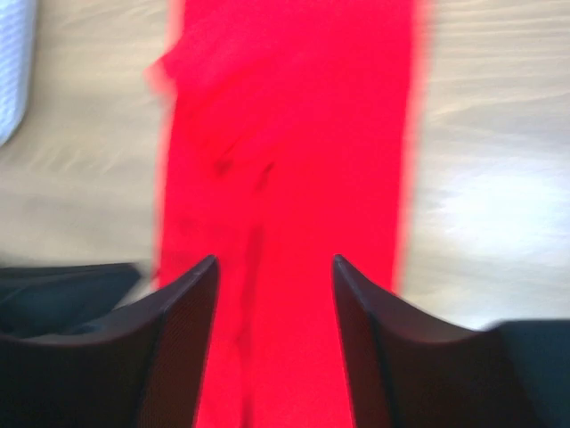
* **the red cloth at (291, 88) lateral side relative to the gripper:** Right.
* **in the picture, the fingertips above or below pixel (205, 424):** Above.
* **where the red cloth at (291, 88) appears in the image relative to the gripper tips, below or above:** Above.
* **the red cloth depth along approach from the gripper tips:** 213 millimetres.
